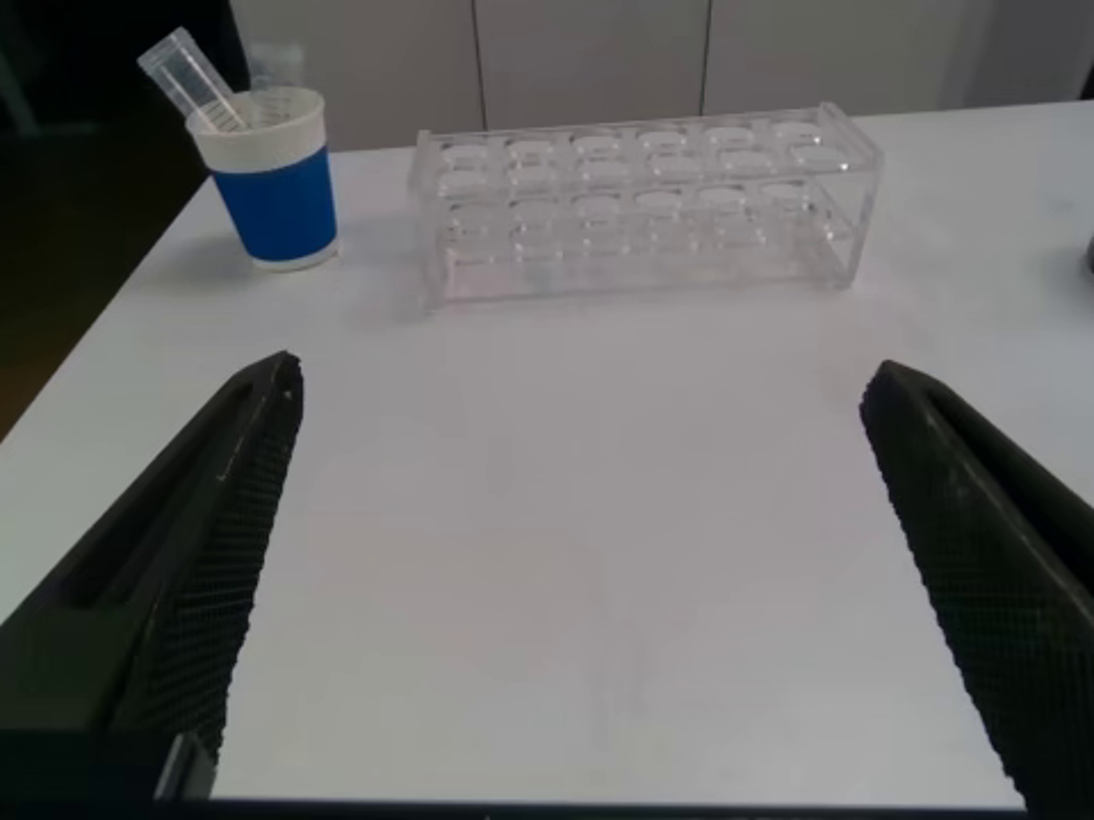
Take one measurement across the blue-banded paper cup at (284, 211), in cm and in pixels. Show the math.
Physical size: about 8.8 cm
Edge pixels: (259, 128), (302, 267)
Apparent size = sqrt((302 - 259)^2 + (267 - 128)^2) = 145 px
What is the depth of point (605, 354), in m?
0.373
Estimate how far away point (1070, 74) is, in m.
1.163
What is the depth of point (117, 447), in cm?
34.6
